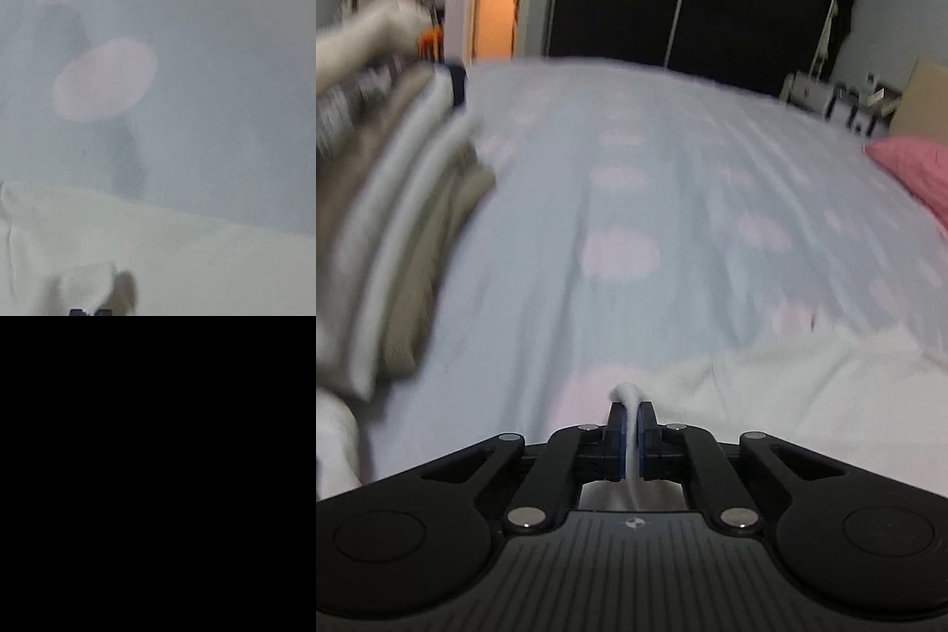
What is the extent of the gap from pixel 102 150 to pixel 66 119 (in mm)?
38

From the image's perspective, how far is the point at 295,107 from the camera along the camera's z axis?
0.219 m

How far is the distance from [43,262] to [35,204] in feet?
0.115

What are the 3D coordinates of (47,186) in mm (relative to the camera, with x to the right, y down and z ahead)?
(-60, 15, 224)

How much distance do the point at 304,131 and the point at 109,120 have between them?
0.109 metres

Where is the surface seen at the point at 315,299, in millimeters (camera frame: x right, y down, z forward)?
(67, 56, 160)

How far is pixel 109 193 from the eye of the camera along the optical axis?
0.214 metres

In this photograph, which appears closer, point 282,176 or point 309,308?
point 309,308

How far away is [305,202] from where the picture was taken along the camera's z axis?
18.7 centimetres

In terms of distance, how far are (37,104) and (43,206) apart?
82 mm

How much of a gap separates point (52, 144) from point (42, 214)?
48mm

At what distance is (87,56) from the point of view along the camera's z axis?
28.4 centimetres

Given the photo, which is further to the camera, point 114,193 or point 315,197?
point 114,193

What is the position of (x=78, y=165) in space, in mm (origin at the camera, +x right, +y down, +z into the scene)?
(-44, 4, 229)

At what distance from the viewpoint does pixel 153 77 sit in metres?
0.255

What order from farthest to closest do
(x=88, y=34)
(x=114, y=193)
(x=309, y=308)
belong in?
(x=88, y=34) → (x=114, y=193) → (x=309, y=308)

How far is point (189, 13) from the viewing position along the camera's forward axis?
0.286 m

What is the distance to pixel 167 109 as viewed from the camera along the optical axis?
0.781 ft

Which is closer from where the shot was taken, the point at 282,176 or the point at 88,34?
the point at 282,176

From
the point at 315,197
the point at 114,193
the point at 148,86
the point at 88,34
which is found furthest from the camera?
the point at 88,34

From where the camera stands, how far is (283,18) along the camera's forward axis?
0.263m

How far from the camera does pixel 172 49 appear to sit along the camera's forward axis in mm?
267

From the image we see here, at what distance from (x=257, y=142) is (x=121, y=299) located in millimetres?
102
